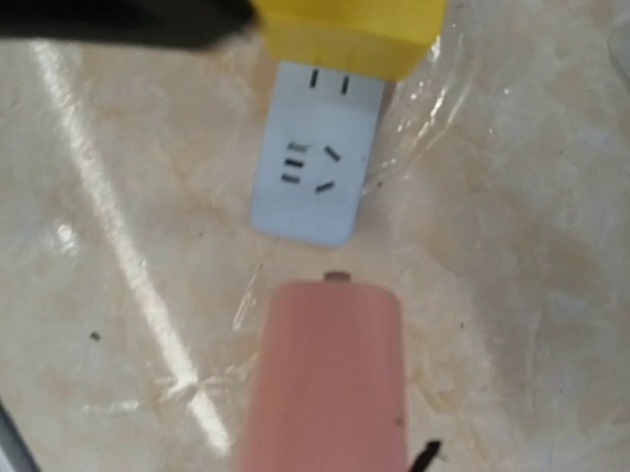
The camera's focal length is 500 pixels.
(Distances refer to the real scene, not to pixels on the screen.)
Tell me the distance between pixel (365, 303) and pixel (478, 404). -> About 18.2 centimeters.
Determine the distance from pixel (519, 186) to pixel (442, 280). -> About 5.8 centimeters.
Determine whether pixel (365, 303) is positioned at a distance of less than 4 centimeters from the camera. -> No
